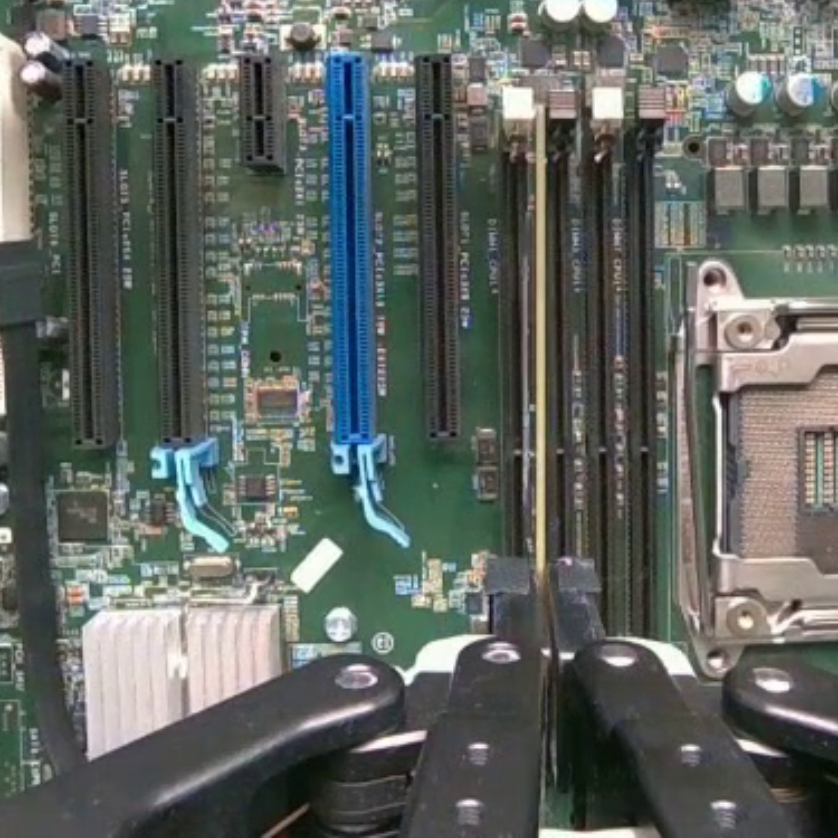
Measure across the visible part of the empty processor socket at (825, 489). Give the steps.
Actual size ≈ 8.4 cm
Opposite edges: (822, 300), (829, 639)
Size in the image = √((829 − 822)² + (639 − 300)²) = 339 px
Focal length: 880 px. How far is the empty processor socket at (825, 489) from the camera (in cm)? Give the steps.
Distance = focal length × actual size / size in the image = 880 × 8.4 / 339 = 21.8 cm
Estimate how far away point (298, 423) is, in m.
0.214
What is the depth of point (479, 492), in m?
0.215
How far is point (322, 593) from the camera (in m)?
0.215
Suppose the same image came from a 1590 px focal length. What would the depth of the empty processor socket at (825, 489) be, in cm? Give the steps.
Distance = focal length × actual size / size in the image = 1590 × 8.4 / 339 = 39.4 cm
